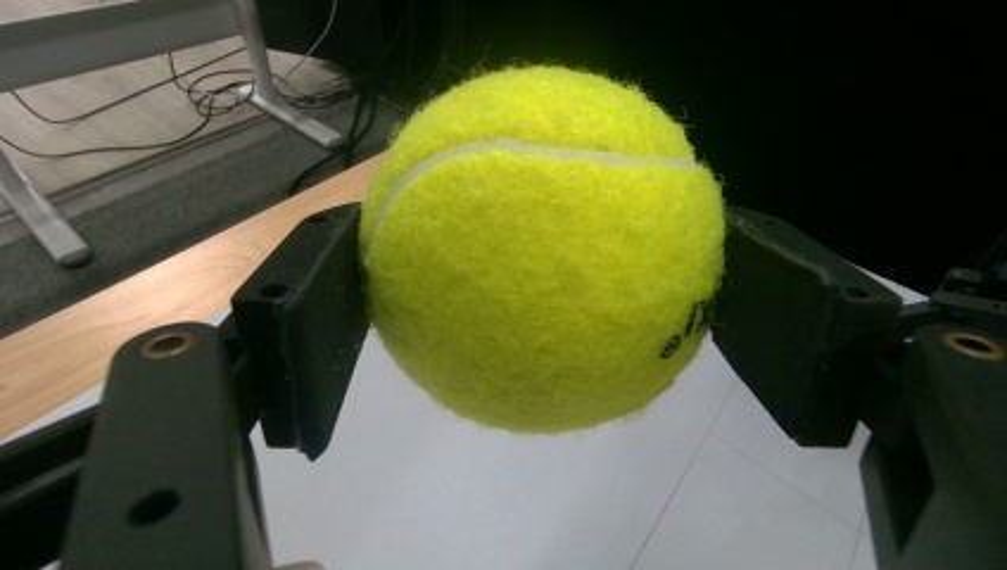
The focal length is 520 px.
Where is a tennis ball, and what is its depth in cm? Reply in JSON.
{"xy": [542, 207], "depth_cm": 8.1}
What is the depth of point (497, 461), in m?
0.298
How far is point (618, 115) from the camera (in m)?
0.087
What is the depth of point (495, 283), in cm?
8.4
